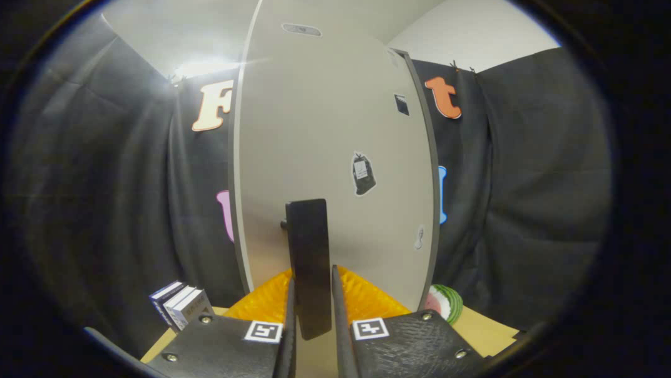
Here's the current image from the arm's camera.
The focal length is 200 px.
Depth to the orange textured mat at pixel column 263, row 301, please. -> 93 mm
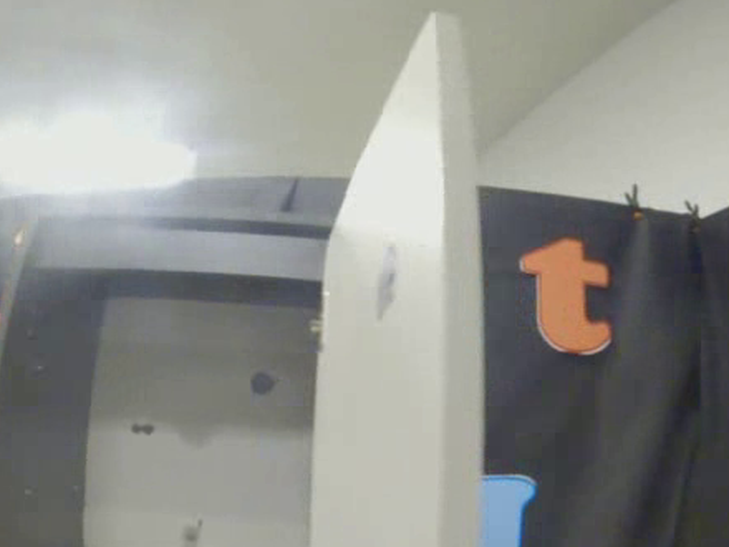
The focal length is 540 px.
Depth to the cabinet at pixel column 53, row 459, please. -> 560 mm
